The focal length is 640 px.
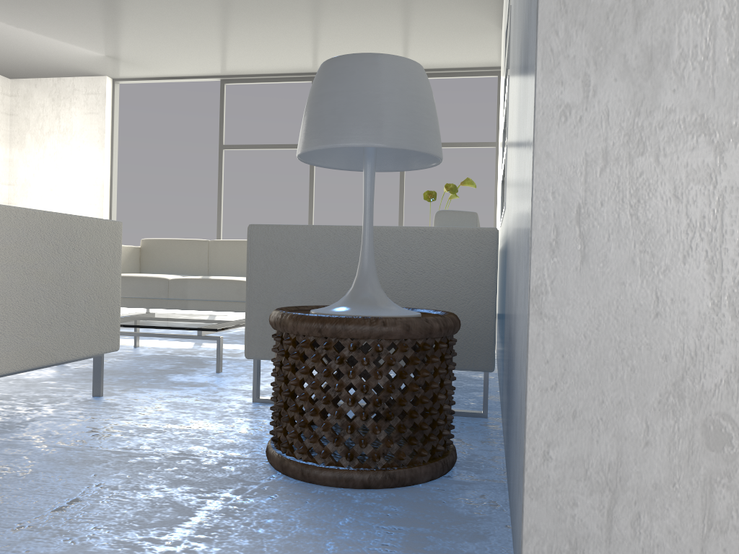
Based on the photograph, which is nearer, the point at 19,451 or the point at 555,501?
the point at 555,501

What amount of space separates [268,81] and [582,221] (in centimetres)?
647

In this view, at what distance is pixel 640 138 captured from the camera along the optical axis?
815 millimetres

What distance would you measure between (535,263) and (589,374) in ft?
0.52

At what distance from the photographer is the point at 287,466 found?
4.49 ft

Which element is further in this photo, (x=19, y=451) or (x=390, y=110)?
(x=19, y=451)

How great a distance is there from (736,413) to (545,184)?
0.37 metres

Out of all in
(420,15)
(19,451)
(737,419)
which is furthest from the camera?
(420,15)

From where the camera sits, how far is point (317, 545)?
1.04 metres

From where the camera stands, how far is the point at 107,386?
92.3 inches

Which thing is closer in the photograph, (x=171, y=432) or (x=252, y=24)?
(x=171, y=432)

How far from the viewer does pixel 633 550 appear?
82cm

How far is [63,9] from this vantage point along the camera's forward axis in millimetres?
5191

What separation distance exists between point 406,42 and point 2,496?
526cm

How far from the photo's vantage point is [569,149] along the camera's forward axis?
831 millimetres

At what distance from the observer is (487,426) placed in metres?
1.88

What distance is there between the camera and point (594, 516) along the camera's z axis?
827 millimetres

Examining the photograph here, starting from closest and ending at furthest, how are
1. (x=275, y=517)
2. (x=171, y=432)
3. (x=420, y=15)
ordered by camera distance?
(x=275, y=517), (x=171, y=432), (x=420, y=15)

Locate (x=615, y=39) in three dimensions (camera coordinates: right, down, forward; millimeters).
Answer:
(315, -305, 820)

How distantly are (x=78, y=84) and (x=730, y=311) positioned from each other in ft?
24.8

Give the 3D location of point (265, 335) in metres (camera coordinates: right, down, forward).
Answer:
(-0.33, 0.19, 2.06)

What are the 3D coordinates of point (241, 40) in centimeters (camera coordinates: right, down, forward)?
(-116, -214, 579)

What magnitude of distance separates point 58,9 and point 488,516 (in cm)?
551
